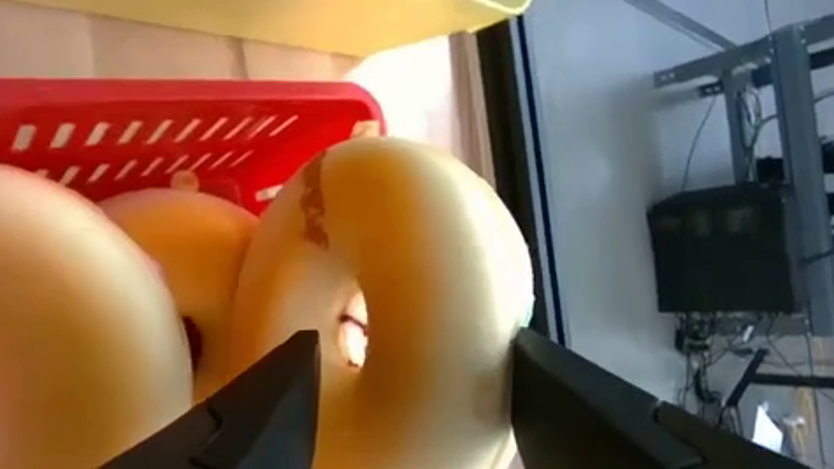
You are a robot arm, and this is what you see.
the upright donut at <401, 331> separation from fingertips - 1.2 cm.
